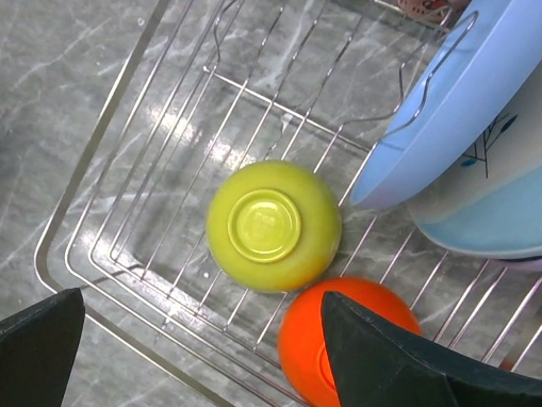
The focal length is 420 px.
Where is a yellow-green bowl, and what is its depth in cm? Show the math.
Pixel: (274, 220)
Edges: (207, 226), (341, 226)
Size in the image = 341 - 207 = 134 px
Physical size ≈ 10.1 cm
Distance from the camera = focal length × physical size / size in the image = 420 × 10.1 / 134 = 31.7 cm
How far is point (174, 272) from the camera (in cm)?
40.5
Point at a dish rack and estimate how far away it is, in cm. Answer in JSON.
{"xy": [233, 79], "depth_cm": 38.9}
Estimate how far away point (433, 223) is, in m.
0.274
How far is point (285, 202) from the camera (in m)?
0.294
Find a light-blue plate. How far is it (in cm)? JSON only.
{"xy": [485, 70], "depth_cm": 16.0}
